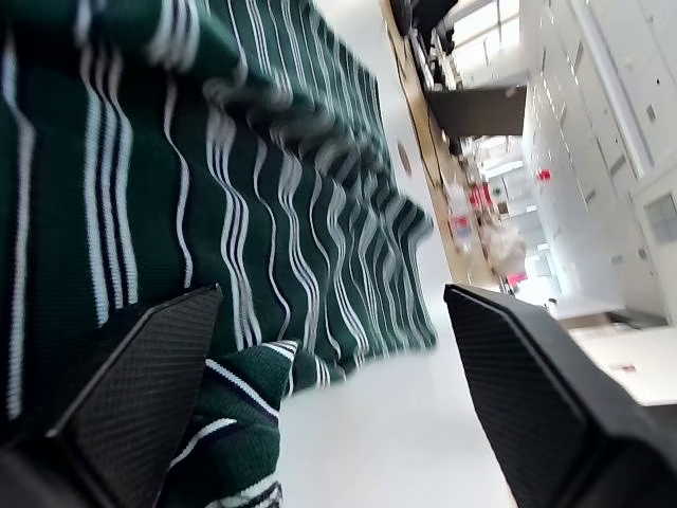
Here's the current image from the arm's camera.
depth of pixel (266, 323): 12.9 centimeters
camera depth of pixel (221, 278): 11.3 centimeters
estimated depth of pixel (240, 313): 11.8 centimeters
